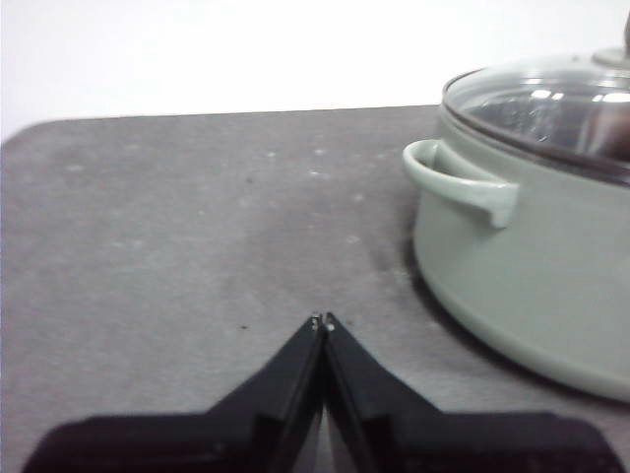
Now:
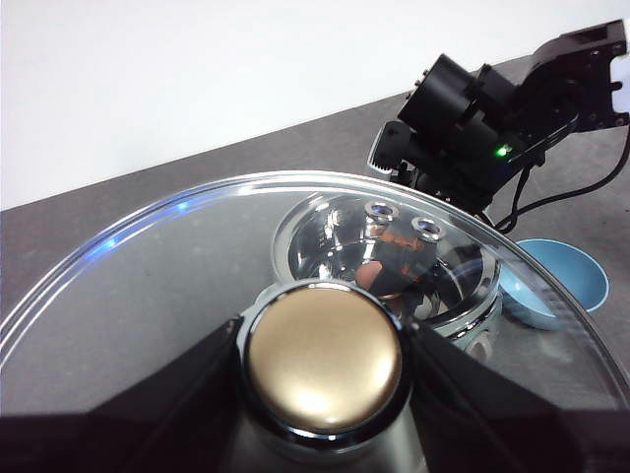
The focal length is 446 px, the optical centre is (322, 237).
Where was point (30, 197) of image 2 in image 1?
[154, 100]
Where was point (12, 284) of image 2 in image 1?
[101, 160]
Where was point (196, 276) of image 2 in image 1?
out of view
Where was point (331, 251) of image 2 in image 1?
out of view
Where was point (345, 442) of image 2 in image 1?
moved
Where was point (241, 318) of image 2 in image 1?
moved
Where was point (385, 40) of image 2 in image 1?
[590, 24]
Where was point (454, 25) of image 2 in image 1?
out of view
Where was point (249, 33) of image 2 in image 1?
out of view
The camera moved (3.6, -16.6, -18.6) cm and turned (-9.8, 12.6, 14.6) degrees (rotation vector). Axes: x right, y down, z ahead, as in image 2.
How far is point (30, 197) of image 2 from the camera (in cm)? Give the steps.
In image 1: (154, 100)
Lens distortion: small
Without the rotation = (154, 100) rotated by (9.8, -12.6, -14.6) degrees = (-34, 59)
Shift in y = 59 - 197 = -138 px
Pixels from centre = 59 - 237 = -178 px
Depth = (focal length · move down - pixels from centre · move ahead) / shift = (446 · (-16.6) - (-178) · (-18.6)) / (-138) = (-7403.6 - 3310.8) / (-138) = -10714.4 / (-138) = 77.6 cm
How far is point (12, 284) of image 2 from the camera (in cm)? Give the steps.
In image 1: (101, 160)
Lens distortion: small
Without the rotation = (101, 160) rotated by (9.8, -12.6, -14.6) degrees = (-77, 145)
Shift in y = 145 - 284 = -139 px
Pixels from centre = 145 - 237 = -92 px
Depth = (focal length · move down - pixels from centre · move ahead) / shift = (446 · (-16.6) - (-92) · (-18.6)) / (-139) = (-7403.6 - 1711.2) / (-139) = -9114.8 / (-139) = 65.6 cm
